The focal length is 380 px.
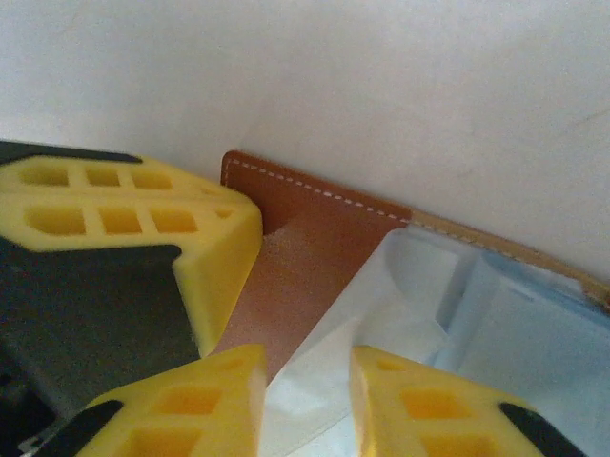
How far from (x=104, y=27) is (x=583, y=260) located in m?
0.153

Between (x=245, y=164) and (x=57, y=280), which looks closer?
(x=57, y=280)

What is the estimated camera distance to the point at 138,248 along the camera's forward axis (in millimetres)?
76

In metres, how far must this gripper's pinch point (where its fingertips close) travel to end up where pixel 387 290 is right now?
0.028

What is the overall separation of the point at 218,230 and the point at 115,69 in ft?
0.260

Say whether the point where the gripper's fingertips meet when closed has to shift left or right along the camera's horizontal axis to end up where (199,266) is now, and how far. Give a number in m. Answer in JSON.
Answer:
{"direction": "left", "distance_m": 0.024}

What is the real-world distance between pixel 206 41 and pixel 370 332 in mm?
95

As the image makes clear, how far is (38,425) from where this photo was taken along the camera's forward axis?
0.301ft

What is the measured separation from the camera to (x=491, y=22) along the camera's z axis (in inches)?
2.95

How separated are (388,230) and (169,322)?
0.058m

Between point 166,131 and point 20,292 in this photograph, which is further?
point 166,131

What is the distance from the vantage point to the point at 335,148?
0.099m

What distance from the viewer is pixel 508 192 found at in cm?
8.3

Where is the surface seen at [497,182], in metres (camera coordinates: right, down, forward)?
(0.043, -0.010, 0.084)

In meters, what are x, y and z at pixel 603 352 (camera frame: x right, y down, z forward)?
(0.066, 0.027, 0.081)

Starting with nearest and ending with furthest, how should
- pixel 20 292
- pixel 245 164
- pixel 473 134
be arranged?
pixel 20 292 → pixel 473 134 → pixel 245 164

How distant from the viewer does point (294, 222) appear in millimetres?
111

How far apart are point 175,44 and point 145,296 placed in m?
0.079

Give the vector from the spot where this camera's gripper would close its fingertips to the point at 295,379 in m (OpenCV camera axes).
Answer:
(-0.004, 0.016, 0.028)

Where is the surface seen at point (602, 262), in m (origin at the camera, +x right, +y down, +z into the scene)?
(0.064, 0.007, 0.079)

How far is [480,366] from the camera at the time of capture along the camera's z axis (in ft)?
0.310

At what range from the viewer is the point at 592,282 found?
8.0 cm

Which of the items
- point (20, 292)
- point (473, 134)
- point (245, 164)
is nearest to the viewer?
point (20, 292)

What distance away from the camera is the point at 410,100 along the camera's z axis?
8.7cm

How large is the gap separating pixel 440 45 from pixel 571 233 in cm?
4.9

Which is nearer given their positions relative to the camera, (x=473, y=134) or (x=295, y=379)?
(x=473, y=134)

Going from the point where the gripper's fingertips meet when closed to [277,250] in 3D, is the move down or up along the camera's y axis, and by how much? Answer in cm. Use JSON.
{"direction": "up", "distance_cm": 2.7}
